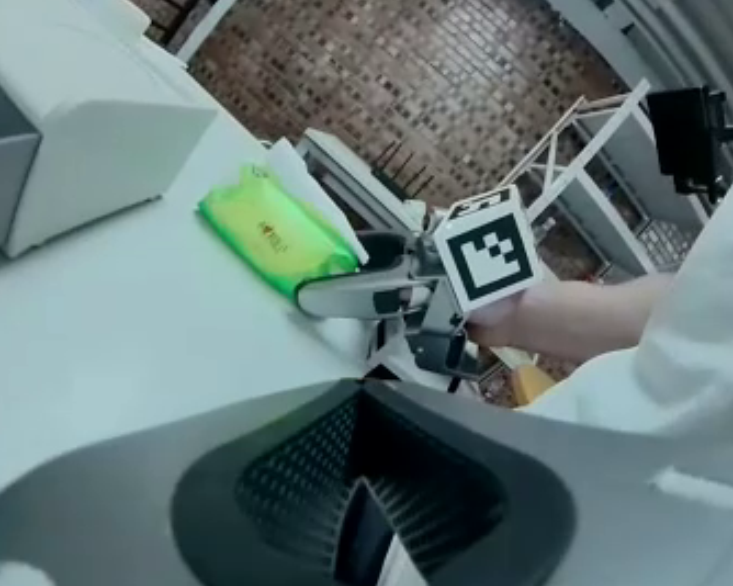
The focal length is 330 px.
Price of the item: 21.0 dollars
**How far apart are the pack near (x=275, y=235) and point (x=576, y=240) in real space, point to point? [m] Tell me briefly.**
Approximately 2.14 metres.

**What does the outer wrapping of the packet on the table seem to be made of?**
It seems to be made of thin, shiny plastic.

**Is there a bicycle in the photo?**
No, there isn't.

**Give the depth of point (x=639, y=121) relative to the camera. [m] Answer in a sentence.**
I'd say 1.11 metres.

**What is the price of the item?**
The price of the item is 21.0 dollars.

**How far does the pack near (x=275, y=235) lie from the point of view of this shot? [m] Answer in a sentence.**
It's about 0.26 metres away.

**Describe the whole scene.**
A bright green and yellow packet lies on a white surface, next to a hand-held gripper that has a cube with a black-and-white square marker on it. A person in a light-coloured sleeve is holding the gripper, and a pale box-like object sits on the left. A brown patterned floor and white frames are visible in the background, with a dark gripper jaw in the foreground.

